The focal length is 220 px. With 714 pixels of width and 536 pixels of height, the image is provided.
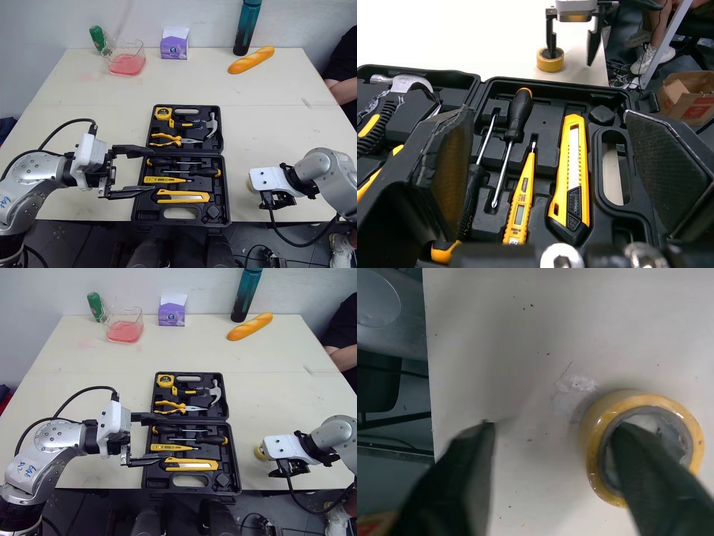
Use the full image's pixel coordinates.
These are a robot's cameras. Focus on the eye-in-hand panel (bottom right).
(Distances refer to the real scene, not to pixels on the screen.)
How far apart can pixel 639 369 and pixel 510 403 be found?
59 millimetres

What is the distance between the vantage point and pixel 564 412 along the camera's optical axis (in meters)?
0.100

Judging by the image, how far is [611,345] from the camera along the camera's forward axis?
9.5 cm

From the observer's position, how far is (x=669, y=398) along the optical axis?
0.087 metres

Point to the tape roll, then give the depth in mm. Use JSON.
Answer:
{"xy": [592, 452], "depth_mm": 89}

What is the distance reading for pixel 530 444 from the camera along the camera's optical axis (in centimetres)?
10.3

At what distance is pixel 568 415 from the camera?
0.328ft

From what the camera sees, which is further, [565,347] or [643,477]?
[565,347]

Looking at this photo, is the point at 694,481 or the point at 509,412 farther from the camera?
the point at 509,412

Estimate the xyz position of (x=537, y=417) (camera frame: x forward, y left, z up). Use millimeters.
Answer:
(101, -1, -6)

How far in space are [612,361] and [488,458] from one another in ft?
0.222

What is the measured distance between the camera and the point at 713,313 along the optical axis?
0.091m

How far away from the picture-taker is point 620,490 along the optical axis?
0.307ft

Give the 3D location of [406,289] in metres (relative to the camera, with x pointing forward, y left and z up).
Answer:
(0.228, 0.135, 0.121)

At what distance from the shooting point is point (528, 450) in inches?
4.09

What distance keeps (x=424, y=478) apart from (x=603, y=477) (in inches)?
2.65

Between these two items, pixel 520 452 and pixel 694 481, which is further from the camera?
pixel 520 452

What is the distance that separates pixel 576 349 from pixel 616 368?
0.063 feet
